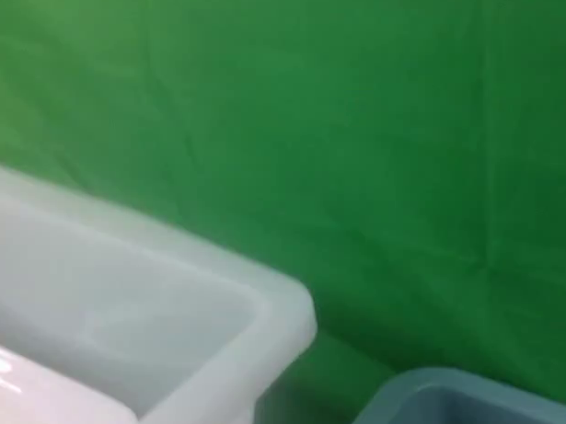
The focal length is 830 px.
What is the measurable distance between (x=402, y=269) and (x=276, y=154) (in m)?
0.085

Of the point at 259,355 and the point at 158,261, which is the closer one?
the point at 259,355

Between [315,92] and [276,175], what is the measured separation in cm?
5.5

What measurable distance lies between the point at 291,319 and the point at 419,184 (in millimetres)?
85

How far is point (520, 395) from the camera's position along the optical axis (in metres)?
0.391

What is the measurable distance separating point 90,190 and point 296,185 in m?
0.150

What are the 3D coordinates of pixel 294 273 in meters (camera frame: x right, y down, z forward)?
(0.006, 0.033, 0.453)

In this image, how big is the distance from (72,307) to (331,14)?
0.224 metres

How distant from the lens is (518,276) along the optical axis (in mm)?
372

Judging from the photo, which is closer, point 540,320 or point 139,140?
point 540,320

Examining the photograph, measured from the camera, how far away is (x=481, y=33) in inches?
12.99

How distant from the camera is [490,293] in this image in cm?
38.6

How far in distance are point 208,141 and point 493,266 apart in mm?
164

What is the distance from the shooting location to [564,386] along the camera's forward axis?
0.385 metres

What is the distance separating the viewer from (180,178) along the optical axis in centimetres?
47.0

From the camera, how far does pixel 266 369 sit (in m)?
0.353

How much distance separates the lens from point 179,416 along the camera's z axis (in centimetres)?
32.8

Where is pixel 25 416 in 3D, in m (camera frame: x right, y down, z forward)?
(-0.133, 0.107, 0.466)

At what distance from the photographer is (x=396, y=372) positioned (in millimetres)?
445

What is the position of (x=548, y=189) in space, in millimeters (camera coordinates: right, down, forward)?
(112, -10, 342)
